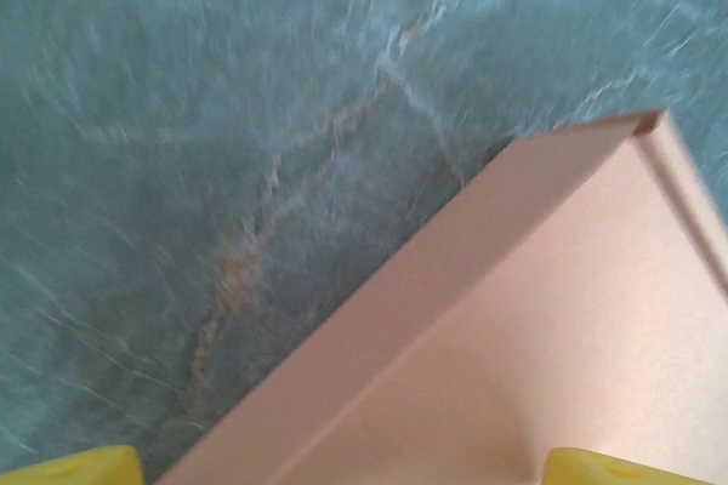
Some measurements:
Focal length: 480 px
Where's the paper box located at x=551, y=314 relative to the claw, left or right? The paper box located at x=551, y=314? right.
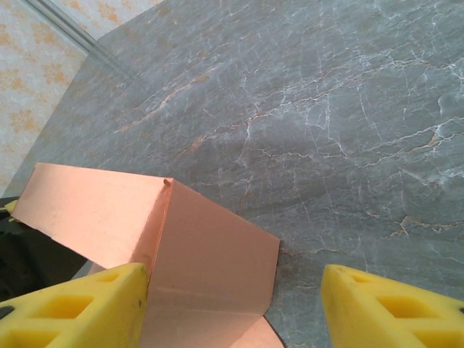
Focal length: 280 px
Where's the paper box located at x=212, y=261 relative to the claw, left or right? The paper box located at x=212, y=261? left.
